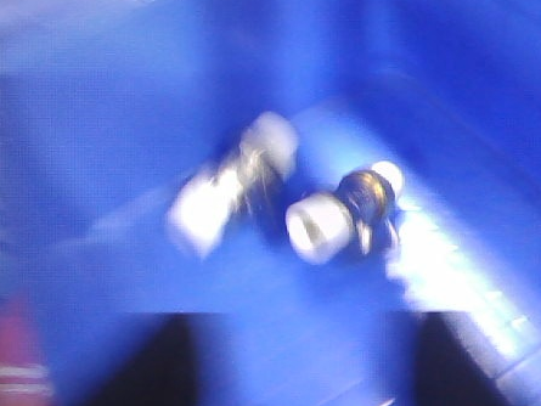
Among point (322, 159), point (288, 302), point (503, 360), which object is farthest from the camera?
point (322, 159)

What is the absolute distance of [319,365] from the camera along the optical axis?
0.360 meters

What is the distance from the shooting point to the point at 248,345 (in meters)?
0.379

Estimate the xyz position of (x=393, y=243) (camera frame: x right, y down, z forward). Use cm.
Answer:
(8.1, 2.7, 39.3)

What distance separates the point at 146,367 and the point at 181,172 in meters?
0.385

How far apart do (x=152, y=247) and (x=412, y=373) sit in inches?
13.98

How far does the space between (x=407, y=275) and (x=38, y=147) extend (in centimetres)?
25.2

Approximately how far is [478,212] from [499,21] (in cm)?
12.4

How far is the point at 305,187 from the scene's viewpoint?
441mm

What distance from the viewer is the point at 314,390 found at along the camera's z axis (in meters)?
0.351

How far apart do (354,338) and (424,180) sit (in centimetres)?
12.8

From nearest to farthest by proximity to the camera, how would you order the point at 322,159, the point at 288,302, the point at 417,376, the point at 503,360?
1. the point at 417,376
2. the point at 503,360
3. the point at 288,302
4. the point at 322,159

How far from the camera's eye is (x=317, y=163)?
0.458 m

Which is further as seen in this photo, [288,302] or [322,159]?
[322,159]

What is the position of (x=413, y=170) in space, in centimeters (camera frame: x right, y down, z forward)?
(10.4, -2.3, 43.1)

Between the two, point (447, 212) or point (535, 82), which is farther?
point (447, 212)

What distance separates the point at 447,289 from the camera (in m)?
0.371

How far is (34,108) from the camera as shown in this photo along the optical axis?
384 millimetres

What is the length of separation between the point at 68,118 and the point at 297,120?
178 mm

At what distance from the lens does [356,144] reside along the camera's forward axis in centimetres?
46.2

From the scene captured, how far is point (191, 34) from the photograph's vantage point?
0.406 meters

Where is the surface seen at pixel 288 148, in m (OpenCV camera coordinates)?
(0.014, -0.041, 0.456)

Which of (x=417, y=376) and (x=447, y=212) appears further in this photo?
(x=447, y=212)
